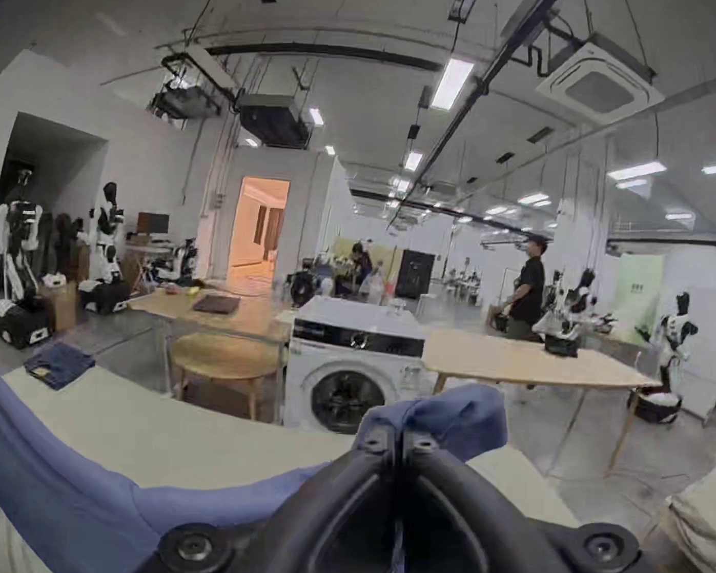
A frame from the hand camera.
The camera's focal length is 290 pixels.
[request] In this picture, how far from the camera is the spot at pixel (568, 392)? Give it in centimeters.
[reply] Approximately 278.5 centimeters.
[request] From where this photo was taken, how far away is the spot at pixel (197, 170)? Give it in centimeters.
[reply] The depth is 523.2 centimeters.
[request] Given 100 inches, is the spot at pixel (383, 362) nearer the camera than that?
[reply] yes
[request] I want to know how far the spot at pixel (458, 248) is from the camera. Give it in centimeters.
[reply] 772.9 centimeters from the camera.
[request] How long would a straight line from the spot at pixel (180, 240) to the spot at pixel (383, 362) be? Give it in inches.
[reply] I'd say 224.5 inches.
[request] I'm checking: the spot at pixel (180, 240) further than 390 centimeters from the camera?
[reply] yes
